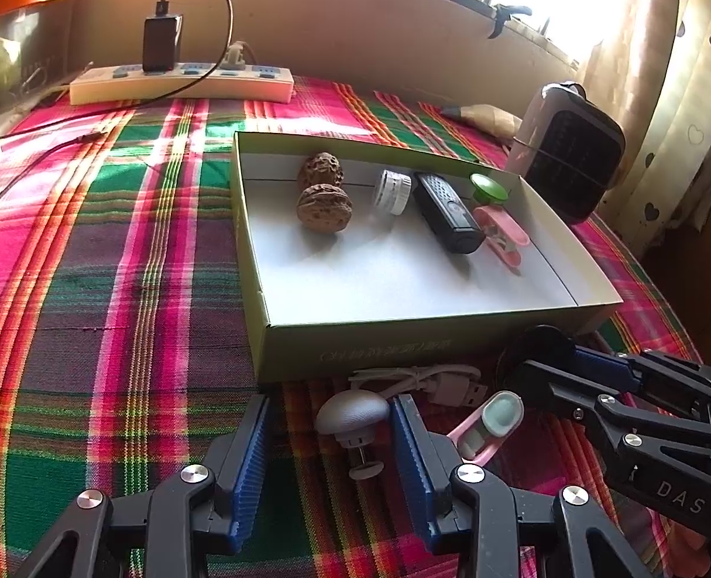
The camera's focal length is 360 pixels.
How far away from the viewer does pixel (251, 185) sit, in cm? About 21.3 centimetres.
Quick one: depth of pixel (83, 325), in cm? Its depth is about 12.0 centimetres.
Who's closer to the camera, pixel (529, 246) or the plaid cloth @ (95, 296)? The plaid cloth @ (95, 296).
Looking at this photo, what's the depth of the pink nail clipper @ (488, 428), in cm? I'd say 11.9 centimetres.
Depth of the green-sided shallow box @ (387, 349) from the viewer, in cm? I'd estimate 13.3 centimetres.
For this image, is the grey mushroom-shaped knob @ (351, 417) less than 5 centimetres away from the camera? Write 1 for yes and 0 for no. 0
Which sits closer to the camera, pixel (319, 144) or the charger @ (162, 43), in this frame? Pixel (319, 144) is closer.
